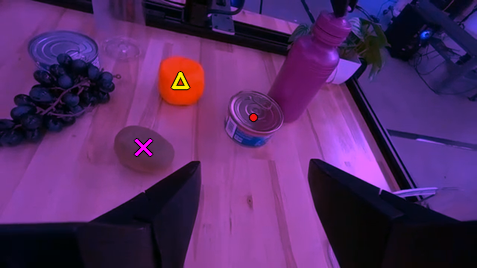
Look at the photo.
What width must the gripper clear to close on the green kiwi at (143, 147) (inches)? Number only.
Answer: 2.8
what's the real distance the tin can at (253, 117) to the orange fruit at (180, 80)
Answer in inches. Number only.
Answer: 4.6
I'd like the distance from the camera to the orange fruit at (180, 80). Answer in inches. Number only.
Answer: 13.7
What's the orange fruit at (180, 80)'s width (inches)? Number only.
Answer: 2.6
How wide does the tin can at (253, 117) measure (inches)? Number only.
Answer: 3.3
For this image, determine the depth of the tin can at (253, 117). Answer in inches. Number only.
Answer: 14.1
